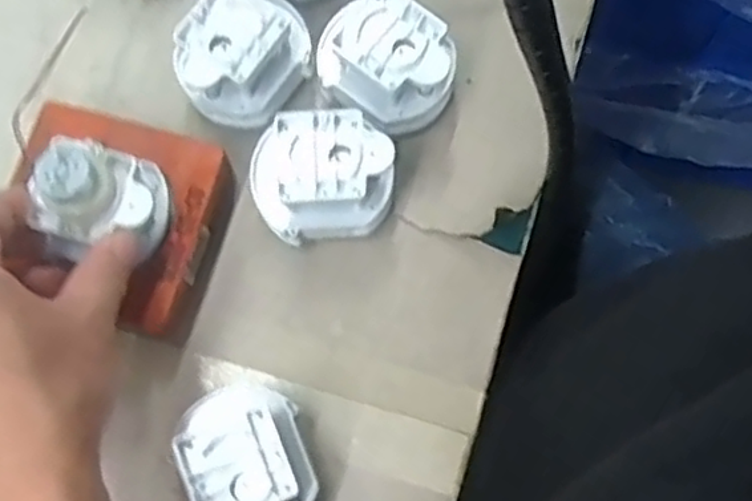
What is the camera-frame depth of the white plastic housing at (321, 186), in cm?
39.5
